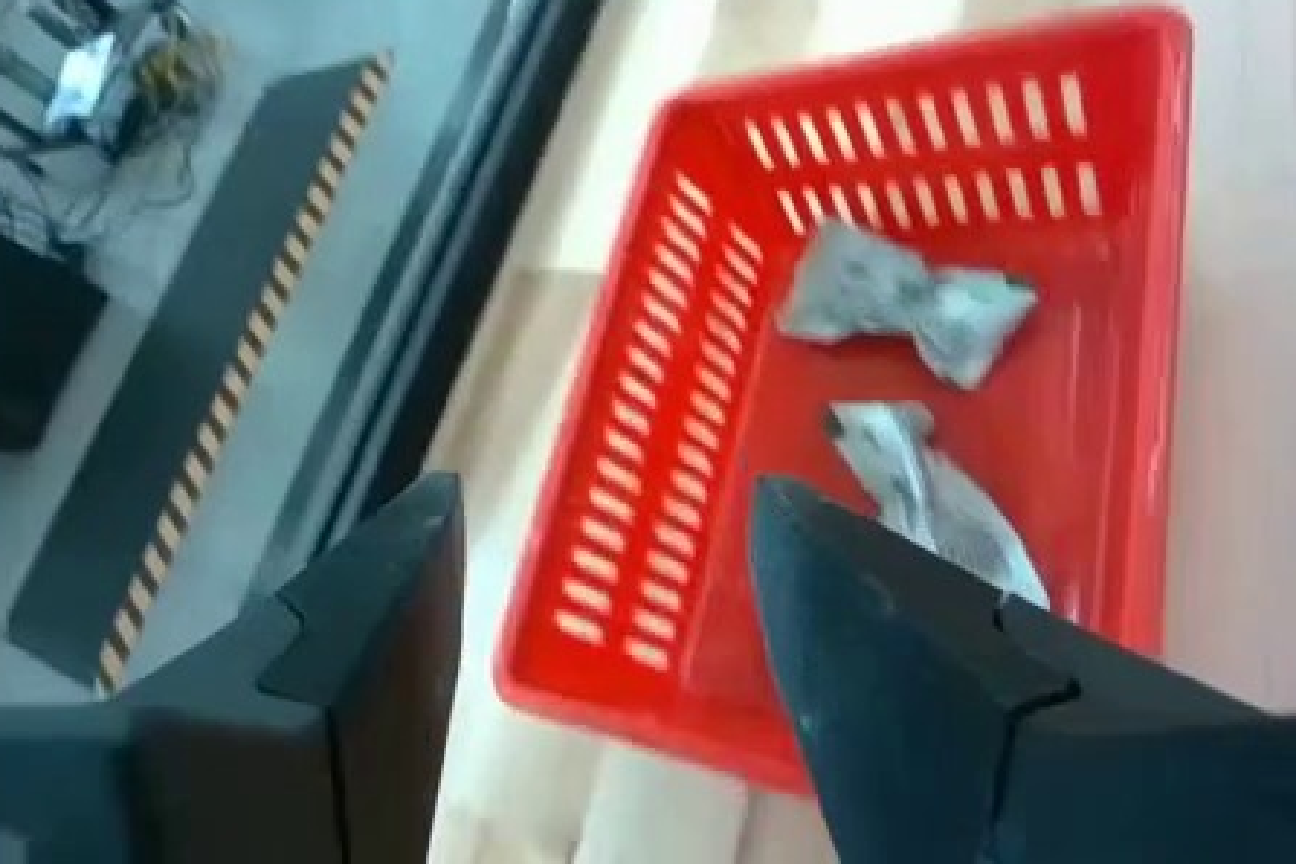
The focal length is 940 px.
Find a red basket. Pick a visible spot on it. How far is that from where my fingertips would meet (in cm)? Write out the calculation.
Where the fingertips would meet: at (611, 515), depth ≈ 11.0 cm
Red basket: at (990, 143), depth ≈ 20.9 cm
Forward = object depth − fingertip depth = 20.9 − 11.0 = 9.9 cm
Right of the fingertips ≈ 9.4 cm
Down from the fingertips ≈ -6.6 cm
Total distance = √(forward² + right² + down²) = √(9.9² + 9.4² + (-6.6)²) = 15.2 cm
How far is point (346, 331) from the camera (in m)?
1.823
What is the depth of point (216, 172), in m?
2.424
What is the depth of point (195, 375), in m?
1.992
